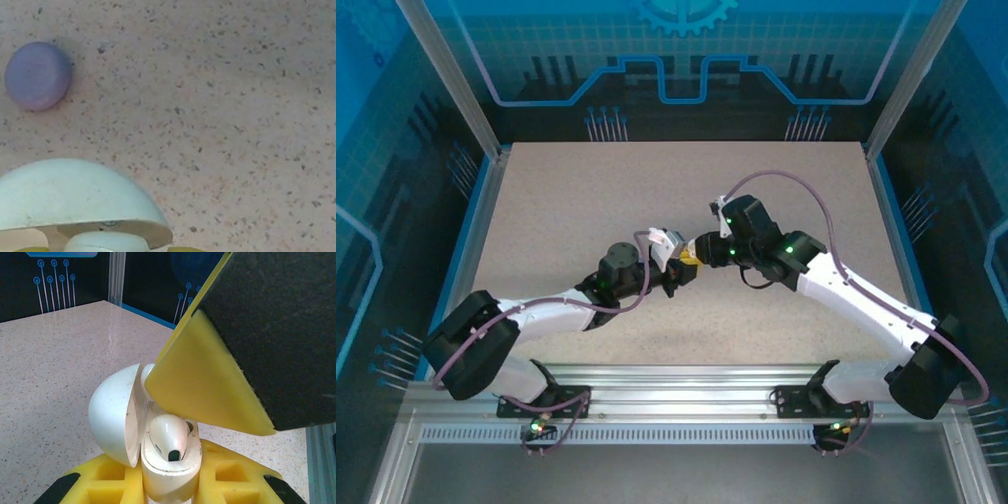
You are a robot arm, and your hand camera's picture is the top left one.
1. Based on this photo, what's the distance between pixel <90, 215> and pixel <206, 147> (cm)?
21.9 cm
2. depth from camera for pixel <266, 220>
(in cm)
29.2 cm
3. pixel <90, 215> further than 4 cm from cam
yes
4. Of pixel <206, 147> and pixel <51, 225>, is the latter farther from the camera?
no
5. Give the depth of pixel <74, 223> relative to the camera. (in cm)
9.1 cm
